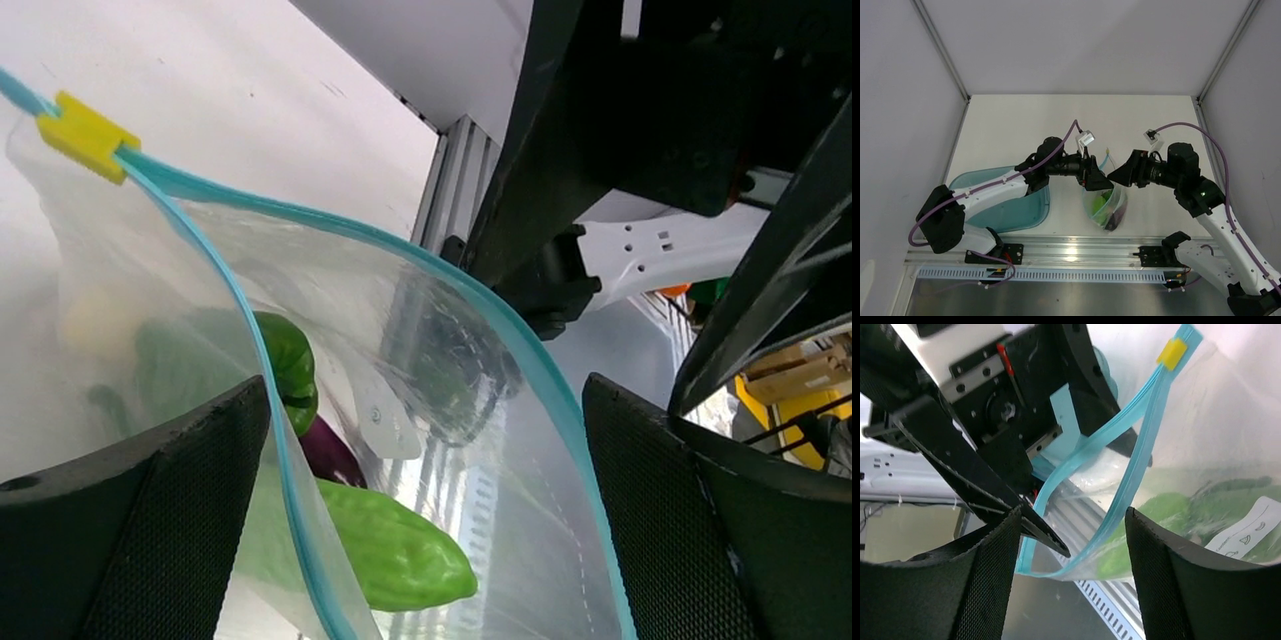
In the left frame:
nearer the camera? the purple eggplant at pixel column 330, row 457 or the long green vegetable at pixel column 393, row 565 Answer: The long green vegetable
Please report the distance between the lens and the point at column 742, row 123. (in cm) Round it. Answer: Roughly 15cm
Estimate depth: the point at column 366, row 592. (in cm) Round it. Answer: Roughly 24cm
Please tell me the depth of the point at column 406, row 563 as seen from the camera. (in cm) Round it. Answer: Roughly 25cm
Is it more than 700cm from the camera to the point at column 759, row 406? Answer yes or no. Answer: No
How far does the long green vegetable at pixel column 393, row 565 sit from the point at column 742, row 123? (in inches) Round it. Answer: Roughly 9in
